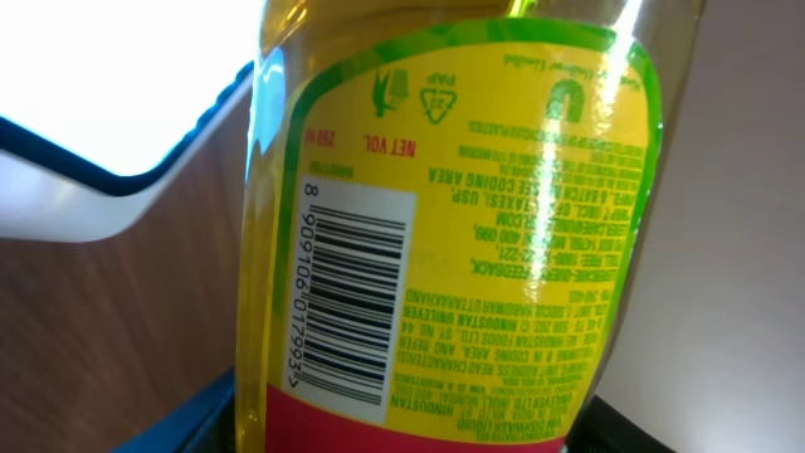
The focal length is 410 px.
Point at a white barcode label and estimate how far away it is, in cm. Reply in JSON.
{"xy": [354, 215], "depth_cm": 5.4}
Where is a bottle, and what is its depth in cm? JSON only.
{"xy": [459, 131], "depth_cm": 5.1}
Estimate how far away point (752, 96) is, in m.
0.176
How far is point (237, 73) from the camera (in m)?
0.126
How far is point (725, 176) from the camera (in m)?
0.207
